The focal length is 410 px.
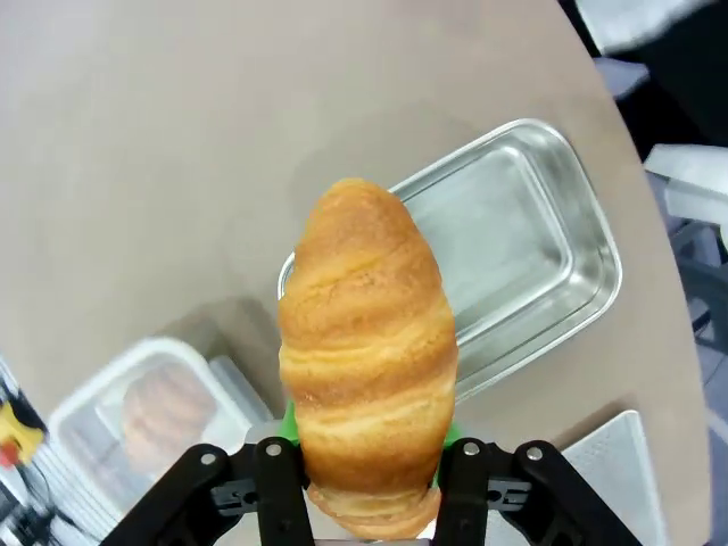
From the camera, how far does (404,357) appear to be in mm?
99

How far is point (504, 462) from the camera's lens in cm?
9.9

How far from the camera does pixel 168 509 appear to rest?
77 millimetres

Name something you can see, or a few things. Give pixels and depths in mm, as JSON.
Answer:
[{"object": "bread", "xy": [367, 353], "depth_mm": 98}, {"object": "container", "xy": [523, 256], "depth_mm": 268}]

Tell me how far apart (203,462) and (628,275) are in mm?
305

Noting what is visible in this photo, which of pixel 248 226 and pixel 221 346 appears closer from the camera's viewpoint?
pixel 248 226

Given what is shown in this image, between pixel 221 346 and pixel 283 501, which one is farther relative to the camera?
pixel 221 346

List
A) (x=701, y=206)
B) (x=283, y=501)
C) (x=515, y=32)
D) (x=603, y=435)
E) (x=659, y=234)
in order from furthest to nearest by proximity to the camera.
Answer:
(x=701, y=206) > (x=603, y=435) > (x=659, y=234) > (x=515, y=32) > (x=283, y=501)

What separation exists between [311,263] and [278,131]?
0.604 ft

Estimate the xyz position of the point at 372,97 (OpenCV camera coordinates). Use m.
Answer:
(0.005, -0.118, 0.249)

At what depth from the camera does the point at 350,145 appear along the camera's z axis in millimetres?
257

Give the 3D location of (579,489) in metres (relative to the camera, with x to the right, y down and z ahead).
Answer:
(0.051, 0.050, 0.081)

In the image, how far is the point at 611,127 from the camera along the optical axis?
0.804ft

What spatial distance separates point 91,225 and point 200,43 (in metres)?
0.162

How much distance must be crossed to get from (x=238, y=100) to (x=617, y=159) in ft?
0.881

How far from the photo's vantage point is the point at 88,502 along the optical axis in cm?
101.7

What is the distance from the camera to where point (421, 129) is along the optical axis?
25.3cm

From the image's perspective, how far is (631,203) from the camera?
25.8cm
